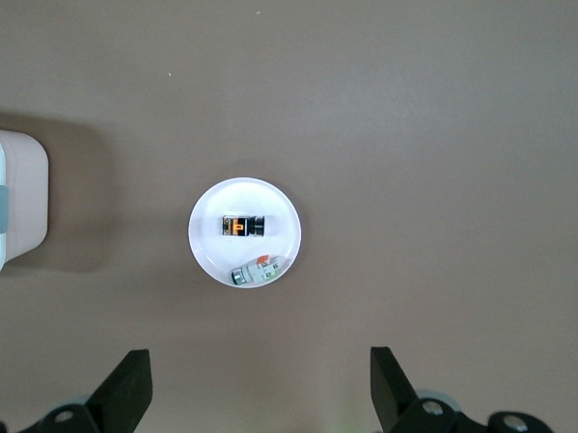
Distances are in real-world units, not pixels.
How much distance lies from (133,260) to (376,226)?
42.0cm

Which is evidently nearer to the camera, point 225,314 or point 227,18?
point 227,18

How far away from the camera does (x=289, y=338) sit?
657mm

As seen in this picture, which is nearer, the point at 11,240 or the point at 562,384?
the point at 11,240

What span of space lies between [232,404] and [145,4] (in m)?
0.696

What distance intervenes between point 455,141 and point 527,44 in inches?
6.91

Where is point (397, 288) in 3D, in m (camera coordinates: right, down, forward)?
(0.184, 0.124, 0.639)

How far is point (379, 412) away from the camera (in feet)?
0.438

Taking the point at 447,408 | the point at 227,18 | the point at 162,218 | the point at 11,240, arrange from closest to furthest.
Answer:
the point at 447,408 → the point at 11,240 → the point at 227,18 → the point at 162,218

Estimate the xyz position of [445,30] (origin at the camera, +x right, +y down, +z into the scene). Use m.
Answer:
(0.239, -0.286, 0.573)

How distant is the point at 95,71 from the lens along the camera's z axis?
0.594 m

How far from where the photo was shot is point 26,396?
0.688 metres

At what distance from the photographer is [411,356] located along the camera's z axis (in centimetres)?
65.7

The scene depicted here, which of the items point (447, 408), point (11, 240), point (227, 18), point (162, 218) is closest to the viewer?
point (447, 408)

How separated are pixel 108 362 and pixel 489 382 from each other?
68.9cm

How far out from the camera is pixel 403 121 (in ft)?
1.953

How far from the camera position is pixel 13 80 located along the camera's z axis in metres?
0.599

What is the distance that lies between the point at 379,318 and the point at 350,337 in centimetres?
6.0

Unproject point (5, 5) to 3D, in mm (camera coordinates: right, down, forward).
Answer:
(-447, -333, 582)

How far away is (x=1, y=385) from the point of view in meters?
0.685

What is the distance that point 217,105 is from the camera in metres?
0.599

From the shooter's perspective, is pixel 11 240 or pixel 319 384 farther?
pixel 319 384

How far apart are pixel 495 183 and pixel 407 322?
0.274 meters
